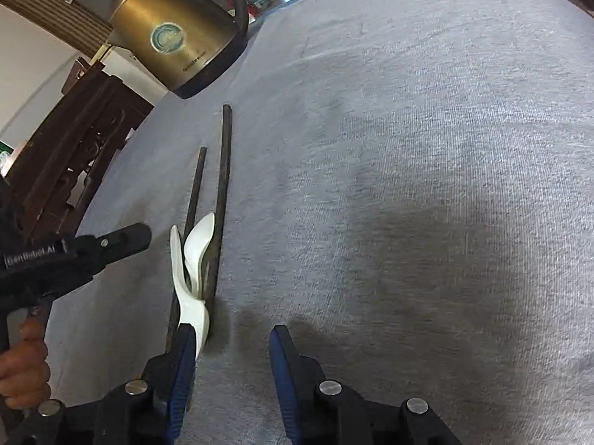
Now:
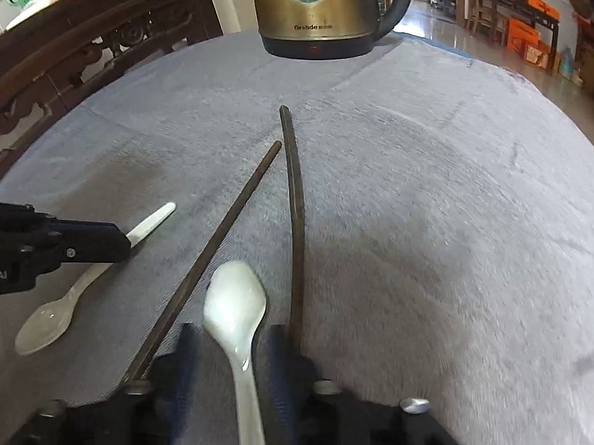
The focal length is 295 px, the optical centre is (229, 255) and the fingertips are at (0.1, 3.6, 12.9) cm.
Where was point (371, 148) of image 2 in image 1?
[259, 105]
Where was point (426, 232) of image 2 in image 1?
[306, 120]
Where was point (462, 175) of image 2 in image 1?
[322, 71]
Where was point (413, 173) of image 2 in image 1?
[288, 97]
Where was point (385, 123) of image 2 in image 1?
[263, 84]
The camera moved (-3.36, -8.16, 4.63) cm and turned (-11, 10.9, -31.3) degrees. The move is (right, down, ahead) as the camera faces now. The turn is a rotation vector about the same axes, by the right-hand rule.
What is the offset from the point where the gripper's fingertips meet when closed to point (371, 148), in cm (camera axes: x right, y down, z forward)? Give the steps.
Same point in image 1: (259, 105)
Lens distortion: large, but it mostly cancels out here
Without the rotation = (259, 105) rotated by (11, -10.9, 31.3) degrees = (302, 61)
Parallax in y = 61 - 148 = -87 px
Pixels from centre = 61 - 255 = -194 px
Depth = (focal length * move down - pixels from centre * move ahead) / parallax = (295 * (-8.16) - (-194) * 4.63) / (-87) = (-2407.2 - (-898.22)) / (-87) = -1508.98 / (-87) = 17.3 cm
Right of the camera ~ 9.6 cm
Down from the camera ~ -7.3 cm
From the fingertips = (right, down, depth) - fingertips = (9.6, -7.3, 17.3) - (0.1, 3.6, 12.9) = (9.5, -10.9, 4.4) cm
Between the fingers? no
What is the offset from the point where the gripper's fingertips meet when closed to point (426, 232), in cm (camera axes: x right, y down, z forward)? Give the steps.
Same point in image 1: (306, 120)
Lens distortion: large, but it mostly cancels out here
Without the rotation = (306, 120) rotated by (11, -10.9, 31.3) degrees = (331, 107)
Parallax in y = 107 - 232 = -125 px
Pixels from centre = 107 - 255 = -148 px
Depth = (focal length * move down - pixels from centre * move ahead) / parallax = (295 * (-8.16) - (-148) * 4.63) / (-125) = (-2407.2 - (-685.24)) / (-125) = -1721.96 / (-125) = 13.8 cm
Right of the camera ~ 11.0 cm
Down from the camera ~ -1.3 cm
From the fingertips = (right, down, depth) - fingertips = (11.0, -1.3, 13.8) - (0.1, 3.6, 12.9) = (10.9, -4.9, 0.9) cm
Between the fingers? no
